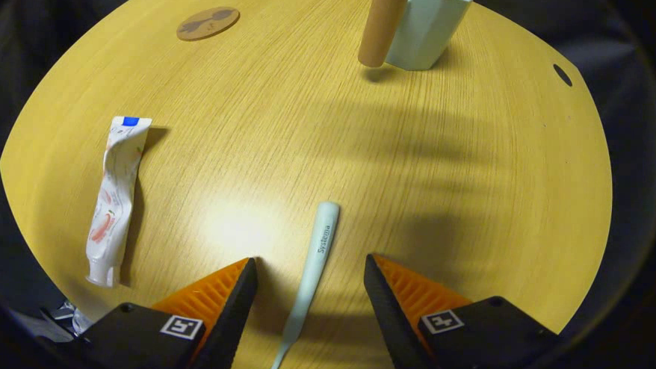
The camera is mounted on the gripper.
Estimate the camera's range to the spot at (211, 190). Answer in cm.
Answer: About 15.4cm
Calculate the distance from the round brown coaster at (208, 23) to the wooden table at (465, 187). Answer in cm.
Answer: About 33.1cm
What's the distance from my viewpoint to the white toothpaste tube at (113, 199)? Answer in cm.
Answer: About 12.5cm
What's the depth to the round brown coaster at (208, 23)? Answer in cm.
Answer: About 19.5cm
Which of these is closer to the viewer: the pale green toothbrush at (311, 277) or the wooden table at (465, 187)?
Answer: The pale green toothbrush
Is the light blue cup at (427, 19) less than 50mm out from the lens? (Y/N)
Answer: N
